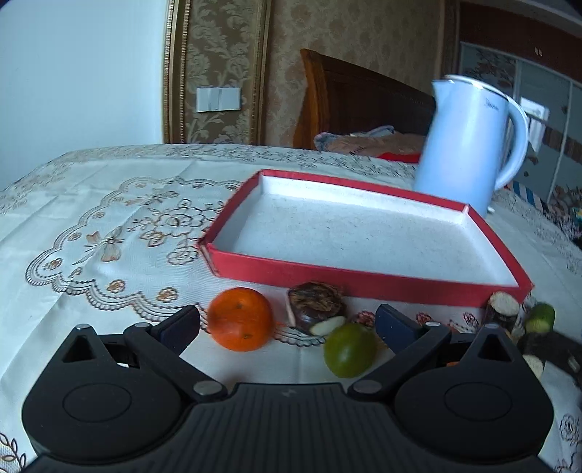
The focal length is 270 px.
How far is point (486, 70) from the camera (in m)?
2.214
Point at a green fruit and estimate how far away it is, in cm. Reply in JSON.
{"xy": [349, 349], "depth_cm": 14.8}
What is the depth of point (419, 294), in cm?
20.7
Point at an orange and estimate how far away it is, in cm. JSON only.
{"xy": [241, 319], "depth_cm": 15.8}
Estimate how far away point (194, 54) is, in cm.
73.0
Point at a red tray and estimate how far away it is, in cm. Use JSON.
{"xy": [368, 281], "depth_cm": 20.4}
